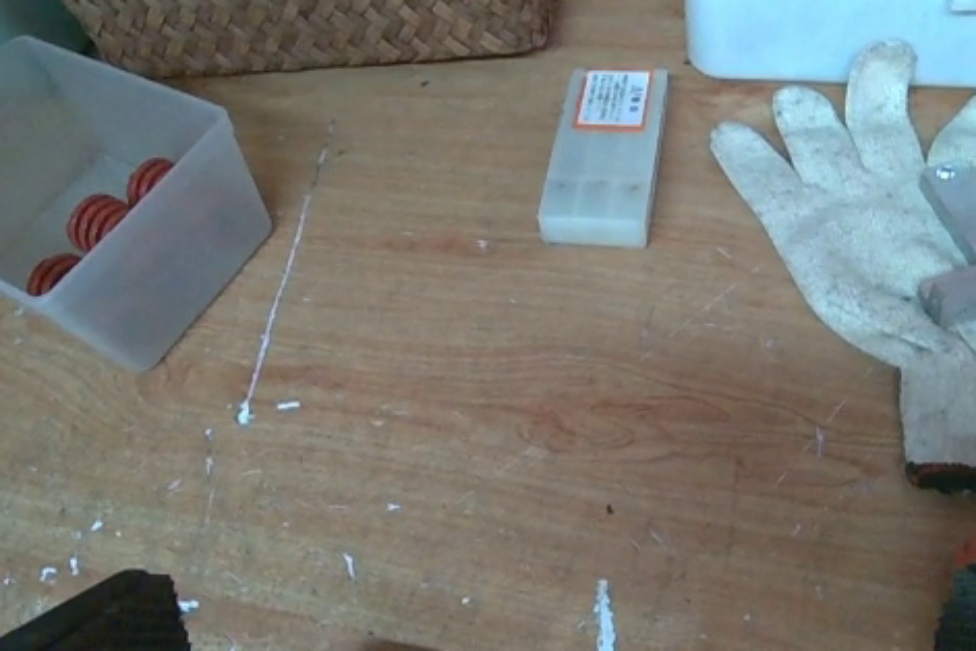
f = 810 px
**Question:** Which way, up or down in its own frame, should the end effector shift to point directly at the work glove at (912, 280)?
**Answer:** down

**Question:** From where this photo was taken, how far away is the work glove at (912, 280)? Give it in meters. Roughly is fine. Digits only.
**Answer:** 0.33

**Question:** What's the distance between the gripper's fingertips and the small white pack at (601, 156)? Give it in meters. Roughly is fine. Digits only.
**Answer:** 0.29

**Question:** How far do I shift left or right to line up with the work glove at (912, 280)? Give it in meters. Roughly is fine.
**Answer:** 0.14 right

